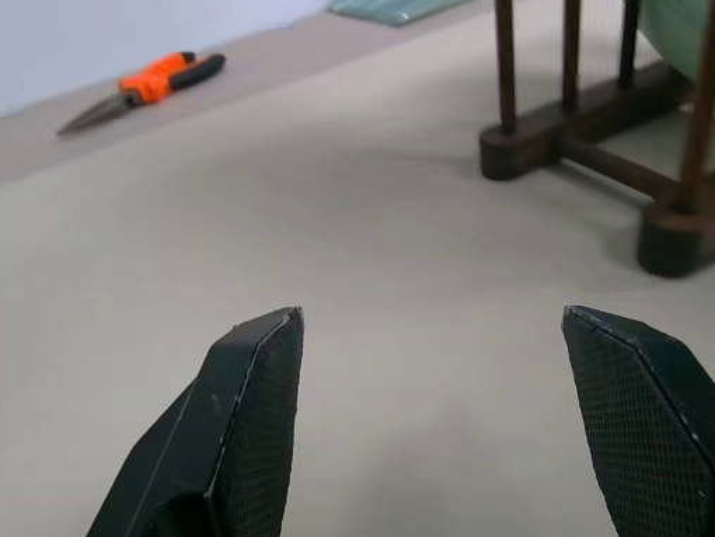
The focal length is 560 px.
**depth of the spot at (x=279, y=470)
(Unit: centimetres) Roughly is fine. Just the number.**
8

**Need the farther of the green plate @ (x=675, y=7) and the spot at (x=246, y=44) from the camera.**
spot at (x=246, y=44)

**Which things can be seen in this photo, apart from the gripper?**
There are pliers with orange and black handles, a dark wooden rack, a pale green rounded object and a flat teal item.

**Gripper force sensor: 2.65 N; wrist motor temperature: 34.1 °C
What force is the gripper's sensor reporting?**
The gripper force sensor is reporting 2.65 N.

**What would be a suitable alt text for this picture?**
A robot gripper's view of a pale surface with orange-handled pliers and a dark wooden rack.

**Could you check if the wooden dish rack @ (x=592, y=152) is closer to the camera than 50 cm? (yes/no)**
Yes.

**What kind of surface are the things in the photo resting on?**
They are resting on a plain, pale, light-grey or off-white flat surface.

